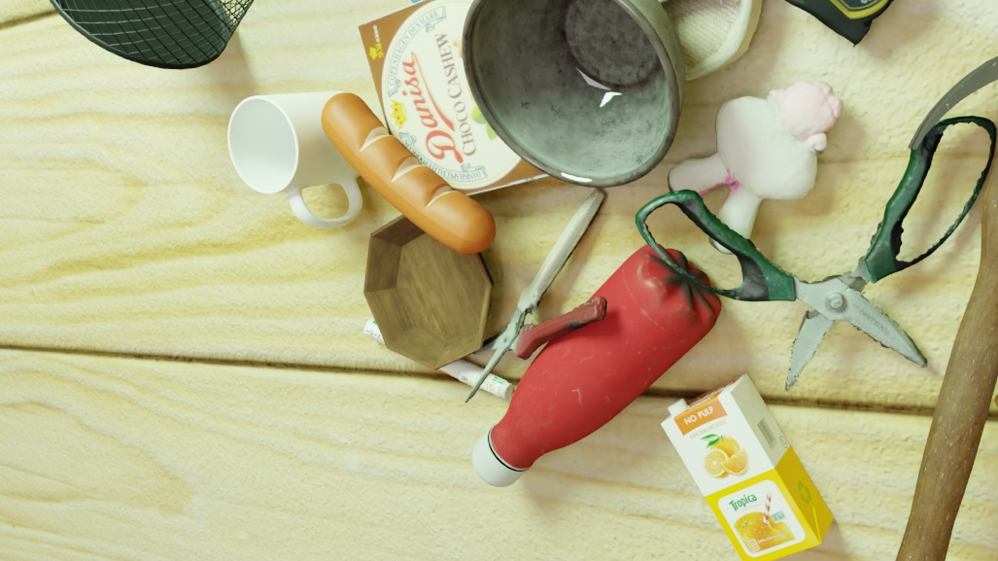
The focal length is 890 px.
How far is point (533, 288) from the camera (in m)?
0.644
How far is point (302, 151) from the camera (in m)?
0.675
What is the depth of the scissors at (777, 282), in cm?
53.9
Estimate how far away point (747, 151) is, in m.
0.544
